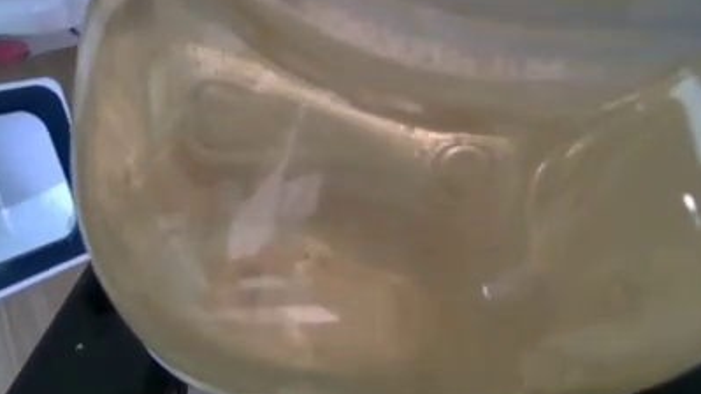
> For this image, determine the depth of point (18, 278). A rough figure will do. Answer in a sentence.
In camera coordinates, point (18, 278) has a depth of 25 centimeters.
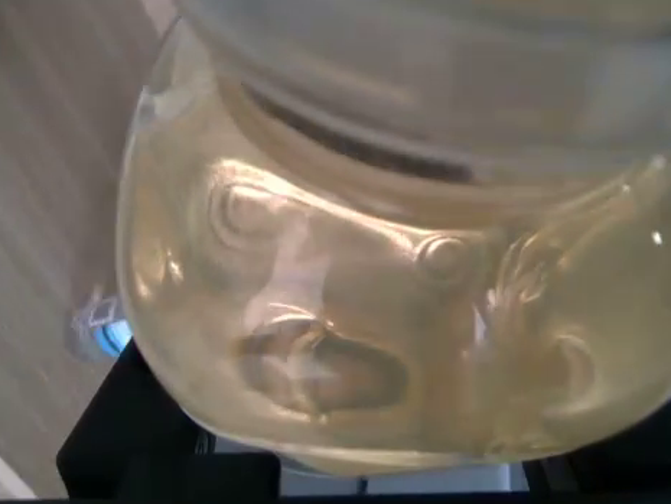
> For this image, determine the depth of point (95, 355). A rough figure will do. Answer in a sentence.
In camera coordinates, point (95, 355) has a depth of 41 centimeters.
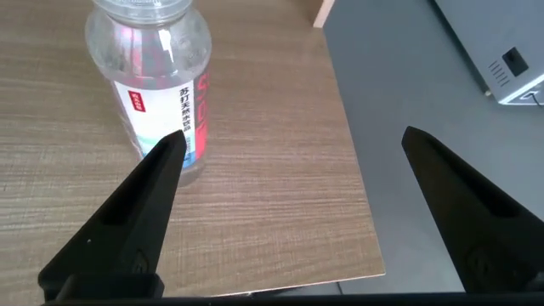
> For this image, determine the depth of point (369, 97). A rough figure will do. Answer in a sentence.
In camera coordinates, point (369, 97) has a depth of 149 centimeters.
